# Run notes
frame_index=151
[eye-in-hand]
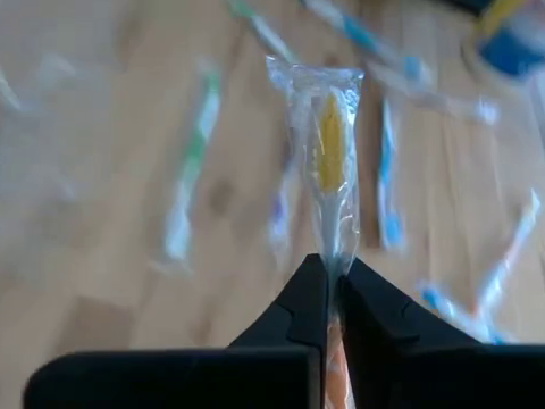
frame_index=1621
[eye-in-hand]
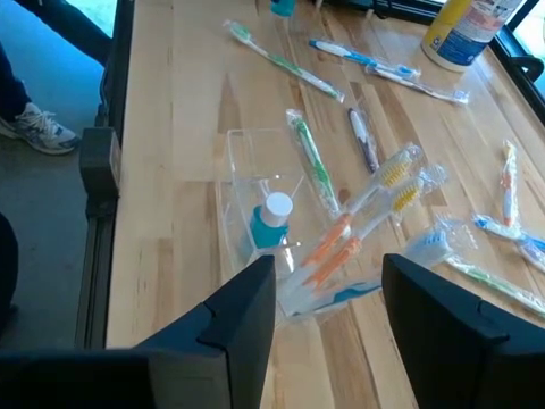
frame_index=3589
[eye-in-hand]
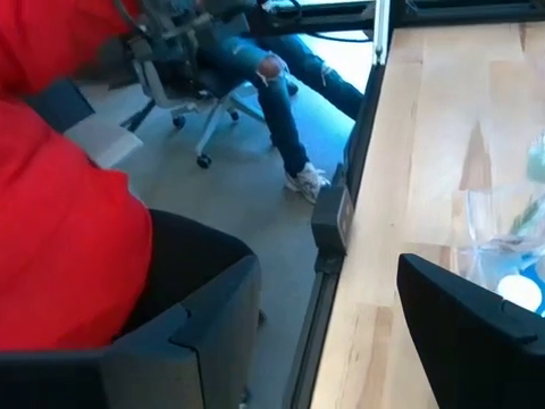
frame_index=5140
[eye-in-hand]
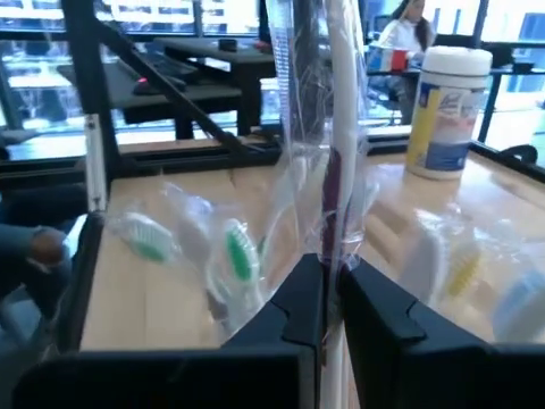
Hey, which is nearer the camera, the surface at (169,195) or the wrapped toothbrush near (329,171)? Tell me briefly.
The wrapped toothbrush near (329,171) is closest.
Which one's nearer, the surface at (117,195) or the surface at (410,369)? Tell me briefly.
The surface at (410,369) is closest.
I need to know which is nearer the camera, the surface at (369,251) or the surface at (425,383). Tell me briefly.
The surface at (425,383) is closest.
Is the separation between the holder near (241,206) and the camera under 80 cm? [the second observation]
Yes.
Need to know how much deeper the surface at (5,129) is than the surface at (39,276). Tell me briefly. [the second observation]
by 17.4 cm
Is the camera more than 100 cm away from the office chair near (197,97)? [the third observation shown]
Yes.
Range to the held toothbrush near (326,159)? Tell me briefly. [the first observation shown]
It's about 9.6 cm away.
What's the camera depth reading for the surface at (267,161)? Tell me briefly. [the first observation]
The depth is 33.1 cm.
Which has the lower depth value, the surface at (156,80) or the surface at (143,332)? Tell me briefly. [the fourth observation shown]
The surface at (143,332) is in front.
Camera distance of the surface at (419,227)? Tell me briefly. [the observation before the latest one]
It's about 34.8 cm away.
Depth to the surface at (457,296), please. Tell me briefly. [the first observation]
Depth: 31.5 cm.
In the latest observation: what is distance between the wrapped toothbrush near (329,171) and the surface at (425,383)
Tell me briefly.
Around 6.5 cm, point to point.
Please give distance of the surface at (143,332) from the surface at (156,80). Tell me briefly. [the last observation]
Best guess: 39.8 cm.
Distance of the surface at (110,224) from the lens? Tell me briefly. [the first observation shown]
27.1 cm from the camera.
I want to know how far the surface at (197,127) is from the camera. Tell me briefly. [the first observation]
Close to 32.7 cm.
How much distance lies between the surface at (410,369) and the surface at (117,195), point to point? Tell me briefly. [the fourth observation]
57.1 cm
